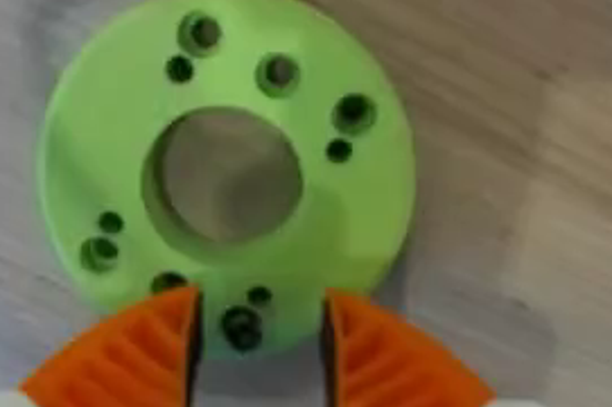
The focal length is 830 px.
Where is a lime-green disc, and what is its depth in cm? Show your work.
Pixel: (217, 46)
Edge pixels: (55, 95), (402, 239)
Apparent size = sqrt((402 - 55)^2 + (239 - 95)^2) = 376 px
Real size ≈ 8.8 cm
Distance from the camera = focal length * real size / apparent size = 830 * 8.8 / 376 = 19.4 cm
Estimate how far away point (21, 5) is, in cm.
20.6
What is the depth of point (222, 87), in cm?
19.9
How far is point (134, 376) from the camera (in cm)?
16.5
